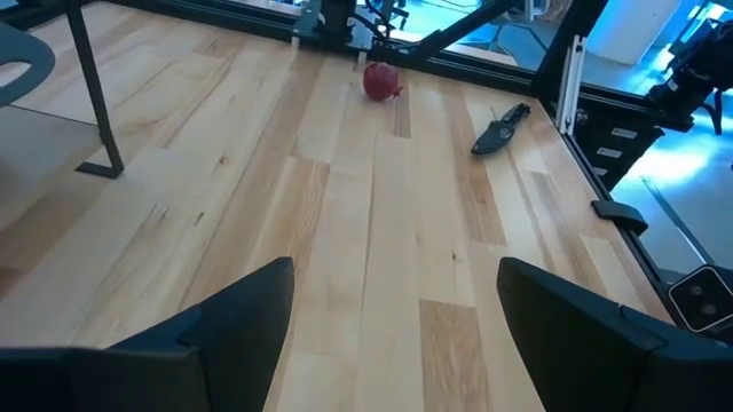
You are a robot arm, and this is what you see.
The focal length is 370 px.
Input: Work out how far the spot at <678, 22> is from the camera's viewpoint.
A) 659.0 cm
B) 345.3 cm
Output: B
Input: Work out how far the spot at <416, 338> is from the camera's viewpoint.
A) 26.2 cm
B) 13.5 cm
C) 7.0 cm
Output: A
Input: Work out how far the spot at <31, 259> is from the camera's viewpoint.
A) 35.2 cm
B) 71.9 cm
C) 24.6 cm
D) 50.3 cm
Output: C
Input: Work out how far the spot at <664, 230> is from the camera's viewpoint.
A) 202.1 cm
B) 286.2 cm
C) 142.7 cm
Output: A
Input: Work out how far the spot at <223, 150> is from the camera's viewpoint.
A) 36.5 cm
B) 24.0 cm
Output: A
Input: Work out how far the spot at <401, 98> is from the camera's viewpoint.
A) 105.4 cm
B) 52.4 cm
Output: B
